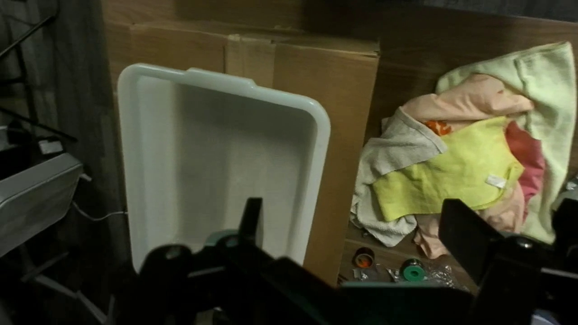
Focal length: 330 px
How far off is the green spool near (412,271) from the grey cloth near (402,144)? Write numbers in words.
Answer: thirty-four centimetres
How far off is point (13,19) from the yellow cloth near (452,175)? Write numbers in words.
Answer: two hundred fifteen centimetres
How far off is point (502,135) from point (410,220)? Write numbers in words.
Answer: twenty-six centimetres
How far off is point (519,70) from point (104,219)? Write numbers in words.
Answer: two hundred twenty-eight centimetres
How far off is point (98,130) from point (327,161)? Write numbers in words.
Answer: one hundred seventy-eight centimetres
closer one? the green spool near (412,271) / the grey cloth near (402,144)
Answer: the grey cloth
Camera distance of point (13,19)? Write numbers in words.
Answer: one hundred sixty-nine centimetres
